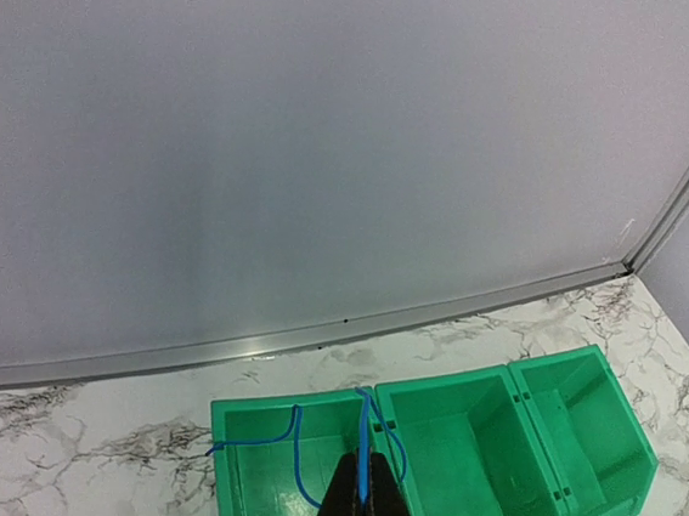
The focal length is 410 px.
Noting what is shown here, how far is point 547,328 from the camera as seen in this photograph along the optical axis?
0.467 metres

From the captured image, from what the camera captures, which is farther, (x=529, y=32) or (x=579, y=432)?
(x=579, y=432)

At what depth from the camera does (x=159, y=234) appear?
286 millimetres

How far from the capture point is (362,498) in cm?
7.5

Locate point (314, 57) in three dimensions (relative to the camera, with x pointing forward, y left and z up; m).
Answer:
(0.228, 0.019, 0.121)

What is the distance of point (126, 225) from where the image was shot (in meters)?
0.269

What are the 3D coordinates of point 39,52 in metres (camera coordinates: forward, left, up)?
(0.165, 0.171, 0.113)

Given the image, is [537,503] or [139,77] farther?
[537,503]

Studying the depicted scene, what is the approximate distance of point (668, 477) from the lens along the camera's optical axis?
324mm

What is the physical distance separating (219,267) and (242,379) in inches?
4.49

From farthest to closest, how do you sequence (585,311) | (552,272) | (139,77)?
(552,272) → (585,311) → (139,77)

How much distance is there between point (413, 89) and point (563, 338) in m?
0.370

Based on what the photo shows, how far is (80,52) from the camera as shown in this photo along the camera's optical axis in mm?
176

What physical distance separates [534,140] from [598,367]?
23.0 centimetres

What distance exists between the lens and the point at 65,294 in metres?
0.291

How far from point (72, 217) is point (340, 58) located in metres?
0.213

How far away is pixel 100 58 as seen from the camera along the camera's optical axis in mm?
183

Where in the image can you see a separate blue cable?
(297, 443)
